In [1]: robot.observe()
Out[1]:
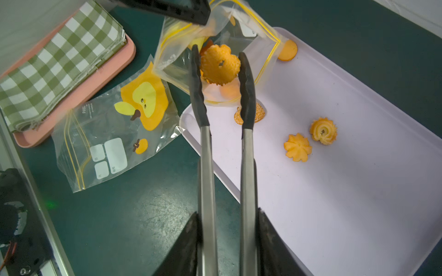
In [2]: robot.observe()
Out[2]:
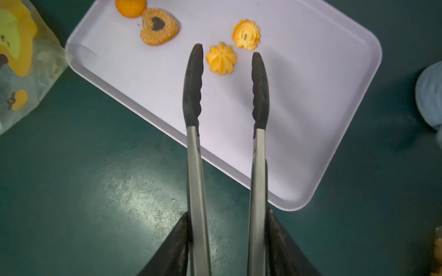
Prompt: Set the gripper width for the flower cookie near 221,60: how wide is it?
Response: 1.5 inches

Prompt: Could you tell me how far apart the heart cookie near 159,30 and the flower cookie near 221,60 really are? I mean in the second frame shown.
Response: 4.1 inches

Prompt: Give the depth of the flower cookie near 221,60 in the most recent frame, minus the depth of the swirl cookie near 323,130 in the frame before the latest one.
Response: -1.5 inches

